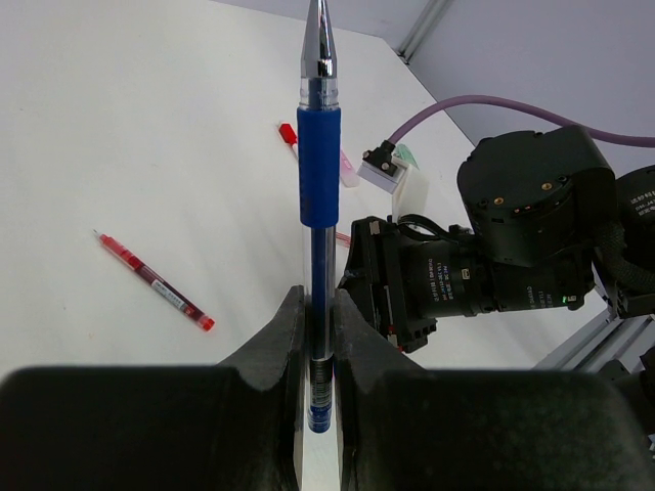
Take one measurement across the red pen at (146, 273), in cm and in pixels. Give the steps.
Actual size ≈ 12.6 cm
Endpoints: (93, 230), (211, 327)
Size in pixels = sqrt((211 - 93)^2 + (327 - 230)^2) = 153 px
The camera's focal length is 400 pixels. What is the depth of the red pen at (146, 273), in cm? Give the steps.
Distance from the camera = focal length * actual size / size in pixels = 400 * 12.6 / 153 = 32.9 cm
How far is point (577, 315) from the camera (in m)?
0.584
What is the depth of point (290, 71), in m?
0.618
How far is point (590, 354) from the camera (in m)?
0.544
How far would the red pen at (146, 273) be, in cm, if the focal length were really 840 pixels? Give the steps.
Distance from the camera = focal length * actual size / size in pixels = 840 * 12.6 / 153 = 69.2 cm
